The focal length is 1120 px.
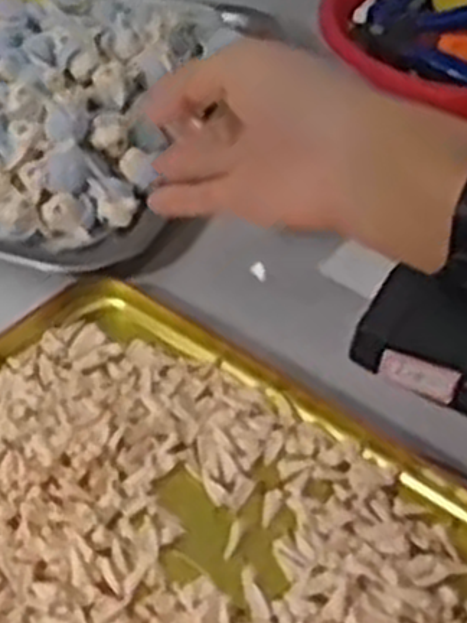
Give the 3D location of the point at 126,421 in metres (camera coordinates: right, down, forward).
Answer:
(-0.045, 0.046, 0.477)

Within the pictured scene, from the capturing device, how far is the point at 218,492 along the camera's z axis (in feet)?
1.518

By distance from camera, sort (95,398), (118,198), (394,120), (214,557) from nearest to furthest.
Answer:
(394,120)
(214,557)
(95,398)
(118,198)

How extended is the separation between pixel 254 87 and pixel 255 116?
0.44 inches

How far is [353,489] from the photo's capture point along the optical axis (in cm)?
45.8

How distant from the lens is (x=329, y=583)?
42.4 cm

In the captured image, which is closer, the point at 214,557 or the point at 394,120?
the point at 394,120

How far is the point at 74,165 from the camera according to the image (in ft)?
1.879

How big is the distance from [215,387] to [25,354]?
0.093m

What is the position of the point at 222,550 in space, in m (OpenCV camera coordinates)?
(-0.005, 0.092, 0.447)

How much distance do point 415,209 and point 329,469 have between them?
12.3 centimetres

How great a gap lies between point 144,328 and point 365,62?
212 millimetres

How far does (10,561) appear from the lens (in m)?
0.435

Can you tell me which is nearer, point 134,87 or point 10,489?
point 10,489

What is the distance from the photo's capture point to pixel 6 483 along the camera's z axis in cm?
46.2

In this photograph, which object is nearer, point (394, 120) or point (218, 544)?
point (394, 120)

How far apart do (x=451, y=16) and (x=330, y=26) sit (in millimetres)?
70

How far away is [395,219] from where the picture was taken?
15.75 inches

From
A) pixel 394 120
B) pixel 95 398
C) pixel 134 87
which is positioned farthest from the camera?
pixel 134 87

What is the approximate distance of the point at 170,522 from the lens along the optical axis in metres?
0.451

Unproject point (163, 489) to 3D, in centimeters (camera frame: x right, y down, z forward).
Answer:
(-2.9, 7.2, 46.6)

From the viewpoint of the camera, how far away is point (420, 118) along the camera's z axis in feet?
1.273

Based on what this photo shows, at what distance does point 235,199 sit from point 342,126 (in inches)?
3.47
